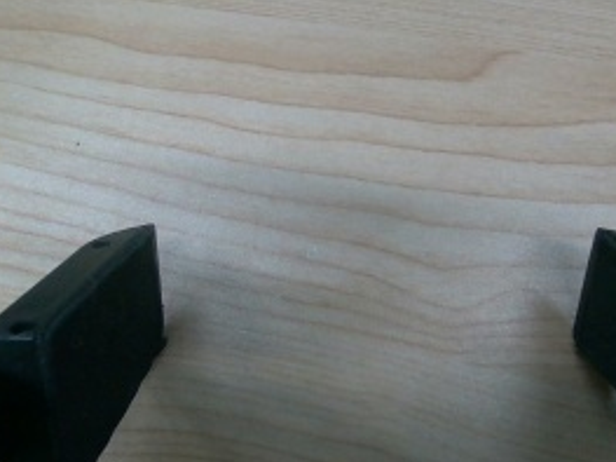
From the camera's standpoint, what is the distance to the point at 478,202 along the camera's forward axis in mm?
113

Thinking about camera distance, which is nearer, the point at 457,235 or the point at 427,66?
the point at 457,235

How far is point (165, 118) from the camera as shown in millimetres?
127

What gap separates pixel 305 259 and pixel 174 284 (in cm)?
2.8

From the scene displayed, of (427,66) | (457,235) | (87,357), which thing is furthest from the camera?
(427,66)

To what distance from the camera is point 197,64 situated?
0.135 m

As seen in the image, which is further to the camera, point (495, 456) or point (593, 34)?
point (593, 34)

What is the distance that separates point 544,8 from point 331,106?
0.071 metres

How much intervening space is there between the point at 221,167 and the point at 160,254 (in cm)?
2.5

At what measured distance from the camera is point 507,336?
3.90 inches

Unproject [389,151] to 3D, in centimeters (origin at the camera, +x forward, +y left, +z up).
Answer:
(12.0, -1.9, 1.9)

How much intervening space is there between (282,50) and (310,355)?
0.082 meters

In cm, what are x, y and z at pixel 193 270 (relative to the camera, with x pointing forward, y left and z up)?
(10.7, 2.4, -0.8)

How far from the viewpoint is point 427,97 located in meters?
0.128

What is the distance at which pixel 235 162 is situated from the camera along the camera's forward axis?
12.0 centimetres

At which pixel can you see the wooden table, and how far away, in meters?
[350, 102], 0.127 meters

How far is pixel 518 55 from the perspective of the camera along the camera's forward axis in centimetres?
13.4

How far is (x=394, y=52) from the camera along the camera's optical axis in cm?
13.5
